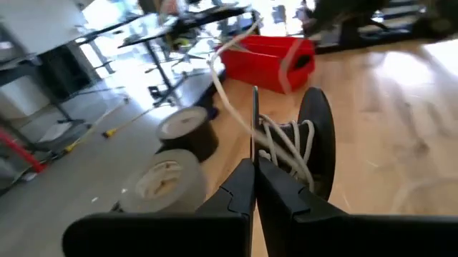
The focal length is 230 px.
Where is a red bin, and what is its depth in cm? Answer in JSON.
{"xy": [252, 67], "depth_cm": 59.6}
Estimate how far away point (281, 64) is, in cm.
51.1
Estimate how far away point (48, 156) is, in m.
2.653
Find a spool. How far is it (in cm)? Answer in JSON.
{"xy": [184, 129], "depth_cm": 43.6}
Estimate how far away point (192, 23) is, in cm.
217.2
